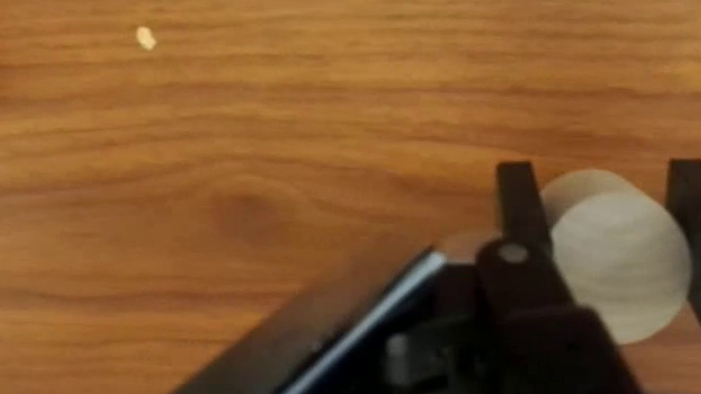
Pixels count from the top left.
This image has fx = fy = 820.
is the camera less than 5 inches away from the point at (29, 196)
[A] Yes
[B] No
Answer: [B]
is the camera less than 7 inches away from the point at (25, 281)
[A] Yes
[B] No
Answer: [B]
is the camera less than 10 inches away from the point at (665, 273)
[A] Yes
[B] No
Answer: [A]
is the camera less than 10 inches away from the point at (535, 7)
[A] Yes
[B] No
Answer: [A]
is the camera less than 5 inches away from the point at (362, 237)
[A] No
[B] Yes
Answer: [A]
is the camera less than 6 inches away from the point at (449, 208)
[A] Yes
[B] No
Answer: [B]
Does the gap between the lens and the point at (151, 38) exceed 4 inches?
[A] Yes
[B] No
Answer: [A]
Judging from the image, how far is the point at (25, 281) from the point at (151, 38)?
[A] 6 inches
[B] 3 inches
[C] 1 inch
[D] 2 inches
Answer: [B]
